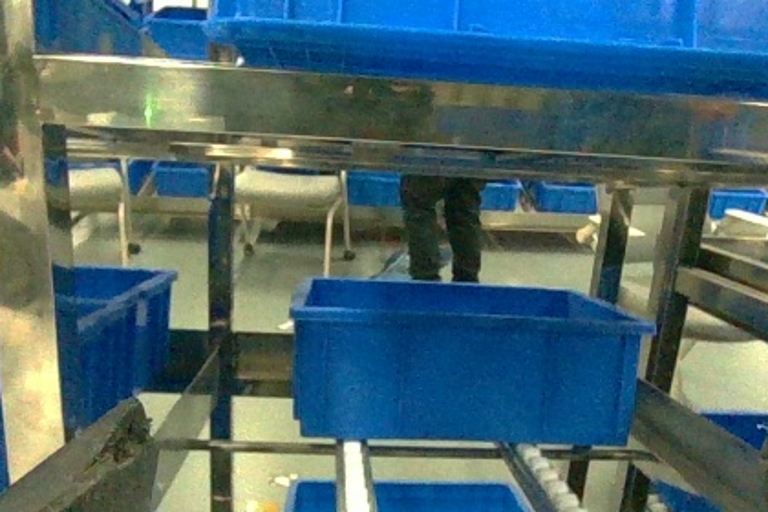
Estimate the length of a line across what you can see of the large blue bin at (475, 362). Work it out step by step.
Real span ≈ 43.8 cm
Opposite edges: (295, 356), (635, 368)
Apparent span = √((635 − 295)² + (368 − 356)²) = 340 px
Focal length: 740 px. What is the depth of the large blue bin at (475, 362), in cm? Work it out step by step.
Depth = focal length × real span / apparent span = 740 × 43.8 / 340 = 95.3 cm
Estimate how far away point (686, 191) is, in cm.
113.8
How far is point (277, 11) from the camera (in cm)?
39.6
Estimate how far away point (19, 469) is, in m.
0.468
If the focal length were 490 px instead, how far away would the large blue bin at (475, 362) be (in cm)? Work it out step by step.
Depth = focal length × real span / apparent span = 490 × 43.8 / 340 = 63.1 cm
